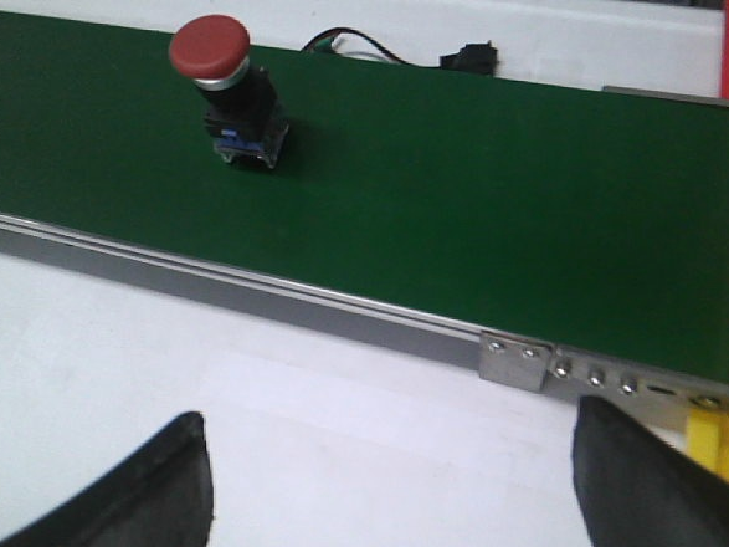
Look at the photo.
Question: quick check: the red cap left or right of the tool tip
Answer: Left.

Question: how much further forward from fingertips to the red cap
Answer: 19.4 cm.

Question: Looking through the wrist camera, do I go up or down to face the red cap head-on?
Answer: Up.

